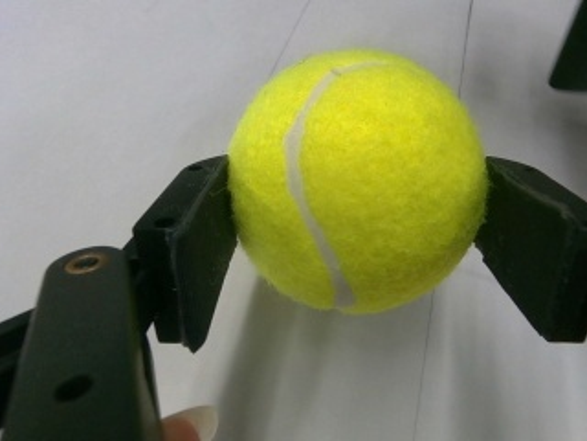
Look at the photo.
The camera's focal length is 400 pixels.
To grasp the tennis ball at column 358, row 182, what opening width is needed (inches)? about 2.1 in
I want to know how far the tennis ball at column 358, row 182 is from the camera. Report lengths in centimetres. about 6.9 cm
